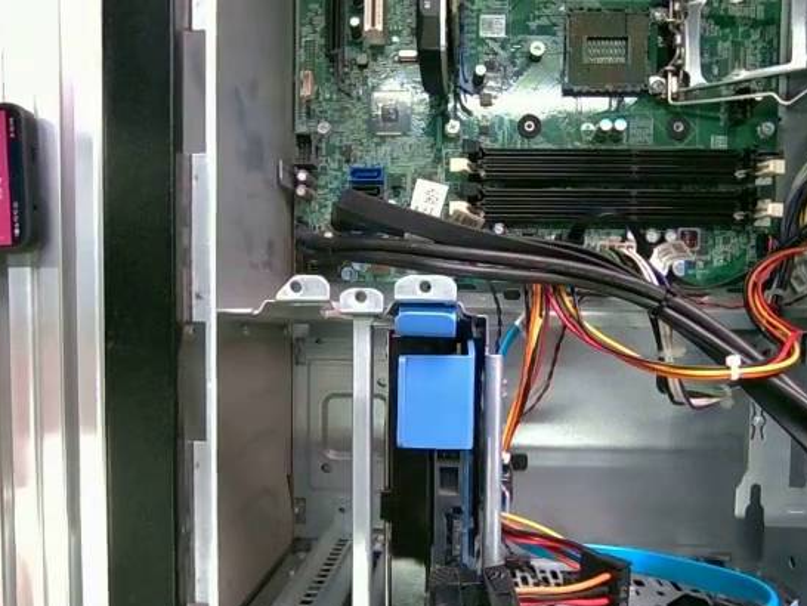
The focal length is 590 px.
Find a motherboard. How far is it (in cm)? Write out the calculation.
Position in the image: (519, 117)
Edges: (296, 137), (778, 143)
Size in pixels = sqrt((778 - 296)**2 + (143 - 137)**2) = 482 px
Actual size ~ 24.3 cm
Distance = focal length * actual size / size in pixels = 590 * 24.3 / 482 = 29.7 cm
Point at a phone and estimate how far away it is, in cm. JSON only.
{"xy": [0, 132], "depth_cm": 31.2}
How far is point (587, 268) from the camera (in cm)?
23.6
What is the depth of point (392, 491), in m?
0.169
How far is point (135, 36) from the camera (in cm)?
14.7
